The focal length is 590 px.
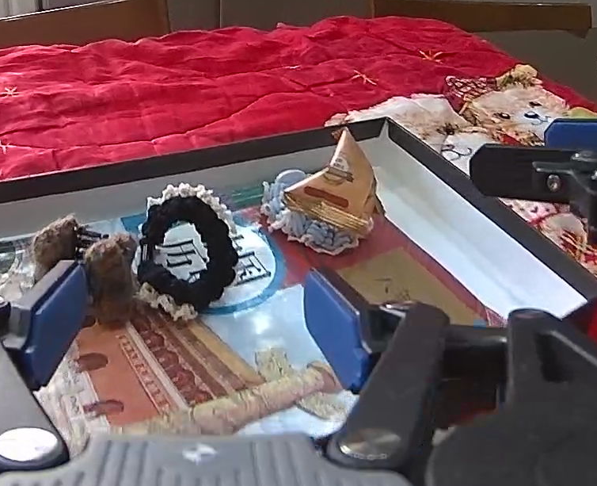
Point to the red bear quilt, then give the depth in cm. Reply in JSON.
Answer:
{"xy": [129, 97], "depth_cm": 49.4}

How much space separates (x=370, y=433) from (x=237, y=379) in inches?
8.31

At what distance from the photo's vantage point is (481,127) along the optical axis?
523 millimetres

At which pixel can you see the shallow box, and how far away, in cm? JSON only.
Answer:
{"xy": [485, 220], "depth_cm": 36.3}

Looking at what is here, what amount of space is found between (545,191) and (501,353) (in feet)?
0.384

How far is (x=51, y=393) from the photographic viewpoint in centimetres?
24.7

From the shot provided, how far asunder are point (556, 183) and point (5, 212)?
0.292 m

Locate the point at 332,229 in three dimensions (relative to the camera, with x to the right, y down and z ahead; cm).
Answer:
(2.0, -0.8, 34.9)

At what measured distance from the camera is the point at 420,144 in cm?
40.5

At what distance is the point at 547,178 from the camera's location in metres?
0.190

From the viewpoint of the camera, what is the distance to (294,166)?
40.7cm

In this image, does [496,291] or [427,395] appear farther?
[496,291]

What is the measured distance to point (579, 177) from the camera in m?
0.173

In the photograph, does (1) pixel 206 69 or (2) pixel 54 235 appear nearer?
(2) pixel 54 235

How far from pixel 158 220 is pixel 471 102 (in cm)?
36.6

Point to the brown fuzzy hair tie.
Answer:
[89, 255]

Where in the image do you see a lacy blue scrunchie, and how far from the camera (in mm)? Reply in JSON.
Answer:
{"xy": [315, 231], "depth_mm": 347}

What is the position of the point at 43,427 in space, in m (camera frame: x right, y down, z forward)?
(-0.029, 0.023, 0.064)

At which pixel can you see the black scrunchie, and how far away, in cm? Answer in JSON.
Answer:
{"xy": [188, 251], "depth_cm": 33.9}

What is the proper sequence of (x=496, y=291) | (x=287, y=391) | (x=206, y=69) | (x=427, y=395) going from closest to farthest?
(x=427, y=395), (x=287, y=391), (x=496, y=291), (x=206, y=69)

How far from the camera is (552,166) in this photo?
19.2cm

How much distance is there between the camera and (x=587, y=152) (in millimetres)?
184
